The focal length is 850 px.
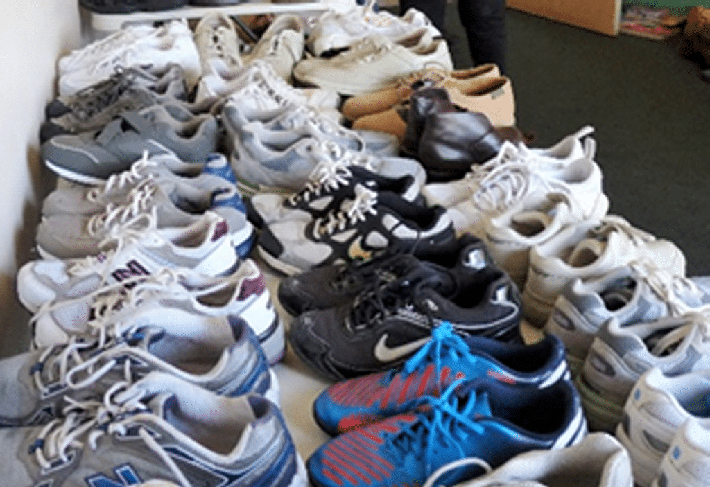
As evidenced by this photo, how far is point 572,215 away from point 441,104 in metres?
0.34

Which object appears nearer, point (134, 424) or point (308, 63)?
point (134, 424)

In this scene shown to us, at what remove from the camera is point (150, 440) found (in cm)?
63

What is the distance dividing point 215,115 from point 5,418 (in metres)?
0.70

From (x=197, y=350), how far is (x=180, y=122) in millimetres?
562

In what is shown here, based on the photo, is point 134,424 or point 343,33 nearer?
point 134,424

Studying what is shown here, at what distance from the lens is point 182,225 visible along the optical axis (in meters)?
0.98

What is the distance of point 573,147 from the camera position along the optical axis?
1198 millimetres

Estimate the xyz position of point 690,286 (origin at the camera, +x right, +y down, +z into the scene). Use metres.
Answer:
(0.36, 0.05, 0.90)

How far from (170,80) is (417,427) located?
92cm

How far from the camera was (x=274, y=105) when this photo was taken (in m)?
1.40

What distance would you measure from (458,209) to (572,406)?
474 millimetres

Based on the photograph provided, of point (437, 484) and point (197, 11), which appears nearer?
point (437, 484)

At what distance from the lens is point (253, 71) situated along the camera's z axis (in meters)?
1.48

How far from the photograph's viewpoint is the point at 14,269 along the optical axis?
1.05m

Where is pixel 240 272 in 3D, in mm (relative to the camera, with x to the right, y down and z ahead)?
(-116, 29, 855)

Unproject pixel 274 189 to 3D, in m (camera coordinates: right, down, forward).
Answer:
(-0.11, -0.08, 1.19)

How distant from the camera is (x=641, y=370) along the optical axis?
0.78 m

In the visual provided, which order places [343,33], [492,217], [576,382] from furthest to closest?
[343,33] > [492,217] > [576,382]

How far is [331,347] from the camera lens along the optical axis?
85 centimetres

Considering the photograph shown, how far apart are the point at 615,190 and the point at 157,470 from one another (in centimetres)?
226

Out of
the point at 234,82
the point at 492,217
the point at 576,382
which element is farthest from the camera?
the point at 234,82

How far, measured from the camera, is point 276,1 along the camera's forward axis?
2021 mm
